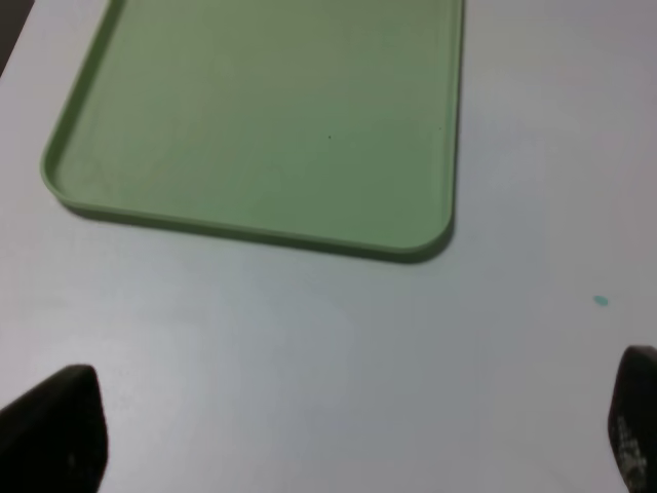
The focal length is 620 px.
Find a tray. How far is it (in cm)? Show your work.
Location: (267, 113)
Edge pixels: (63, 113), (457, 132)
Apparent size = √((457 − 63)² + (132 − 113)²) = 394 px
Physical size ≈ 27.4 cm
Depth = focal length × physical size / apparent size = 620 × 27.4 / 394 = 43.1 cm
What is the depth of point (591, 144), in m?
0.44
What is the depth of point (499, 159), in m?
0.43
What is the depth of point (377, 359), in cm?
36.4
